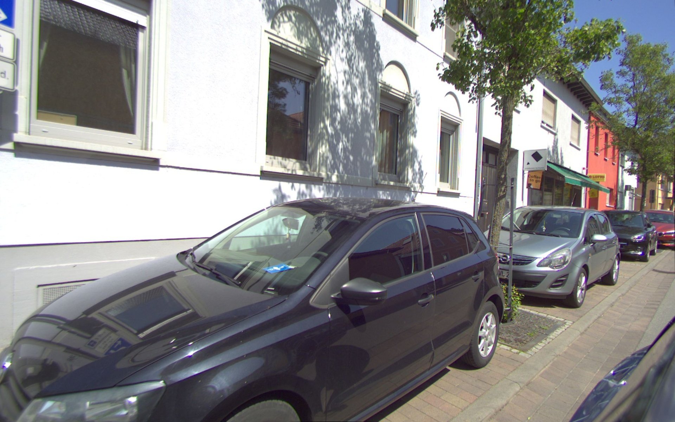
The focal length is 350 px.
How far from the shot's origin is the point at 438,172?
8335 mm

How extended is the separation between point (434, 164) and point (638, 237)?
720 centimetres

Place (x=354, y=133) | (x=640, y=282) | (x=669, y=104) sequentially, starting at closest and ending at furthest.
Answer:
(x=354, y=133), (x=640, y=282), (x=669, y=104)

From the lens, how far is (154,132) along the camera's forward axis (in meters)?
3.89

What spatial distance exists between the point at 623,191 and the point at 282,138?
30.2 meters

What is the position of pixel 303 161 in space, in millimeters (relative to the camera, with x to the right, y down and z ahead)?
(-483, -720, 5705)

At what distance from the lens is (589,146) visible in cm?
1934

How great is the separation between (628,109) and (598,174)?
7310 millimetres

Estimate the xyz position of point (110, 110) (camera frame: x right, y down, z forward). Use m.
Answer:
(-2.41, -1.00, 3.78)

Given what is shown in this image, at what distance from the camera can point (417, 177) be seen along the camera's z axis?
778cm

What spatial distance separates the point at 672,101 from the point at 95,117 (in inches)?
731

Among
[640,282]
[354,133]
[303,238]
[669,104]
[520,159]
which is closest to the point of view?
[303,238]

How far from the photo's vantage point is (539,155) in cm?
1205

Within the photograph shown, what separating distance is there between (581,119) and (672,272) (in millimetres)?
11980

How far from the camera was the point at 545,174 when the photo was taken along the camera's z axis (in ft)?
39.4

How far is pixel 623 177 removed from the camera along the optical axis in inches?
1025

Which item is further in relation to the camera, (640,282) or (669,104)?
(669,104)

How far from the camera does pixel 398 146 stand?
757cm

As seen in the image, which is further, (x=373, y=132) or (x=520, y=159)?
(x=520, y=159)

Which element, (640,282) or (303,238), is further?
(640,282)

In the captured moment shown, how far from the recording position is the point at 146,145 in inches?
155

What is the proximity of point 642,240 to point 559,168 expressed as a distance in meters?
3.52

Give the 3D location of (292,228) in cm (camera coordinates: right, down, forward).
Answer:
(-29, 15, 251)
